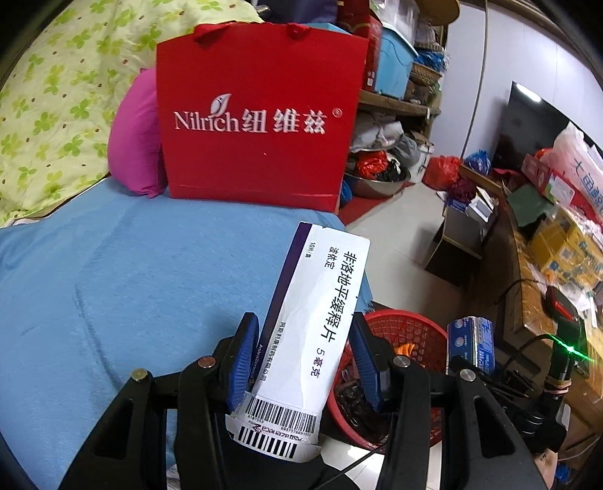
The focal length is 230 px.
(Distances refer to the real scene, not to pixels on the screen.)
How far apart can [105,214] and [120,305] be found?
0.295 meters

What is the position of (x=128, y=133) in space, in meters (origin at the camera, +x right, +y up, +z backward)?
(-0.390, 0.285, -0.358)

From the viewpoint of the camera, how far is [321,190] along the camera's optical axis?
399 millimetres

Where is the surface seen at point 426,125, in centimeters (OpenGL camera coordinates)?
(106.7, 112.8, -150.6)

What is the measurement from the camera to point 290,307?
11.1 cm

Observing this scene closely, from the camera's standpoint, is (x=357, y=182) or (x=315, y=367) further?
(x=357, y=182)

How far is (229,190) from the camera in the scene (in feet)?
1.311

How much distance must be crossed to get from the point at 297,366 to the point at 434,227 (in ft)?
4.591

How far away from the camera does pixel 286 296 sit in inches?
4.54

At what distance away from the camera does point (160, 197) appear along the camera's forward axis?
17.00 inches

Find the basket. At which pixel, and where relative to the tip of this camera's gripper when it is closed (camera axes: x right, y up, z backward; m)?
(415, 332), offset (0.206, -0.097, -0.235)

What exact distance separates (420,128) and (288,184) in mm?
1898

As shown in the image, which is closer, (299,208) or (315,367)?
(315,367)

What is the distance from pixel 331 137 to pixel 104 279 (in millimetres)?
417

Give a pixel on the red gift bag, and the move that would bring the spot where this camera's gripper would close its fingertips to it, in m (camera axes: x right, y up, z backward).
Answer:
[260,113], offset (-0.057, 0.243, -0.149)

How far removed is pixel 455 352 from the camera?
8.19 inches

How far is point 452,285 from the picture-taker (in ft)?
2.888

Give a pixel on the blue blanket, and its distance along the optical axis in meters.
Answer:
[124, 287], 0.258 meters

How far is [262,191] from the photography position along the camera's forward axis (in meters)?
0.398

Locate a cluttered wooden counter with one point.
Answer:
(525, 303)

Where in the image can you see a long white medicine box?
[320,320]

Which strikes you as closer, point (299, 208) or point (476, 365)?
point (476, 365)
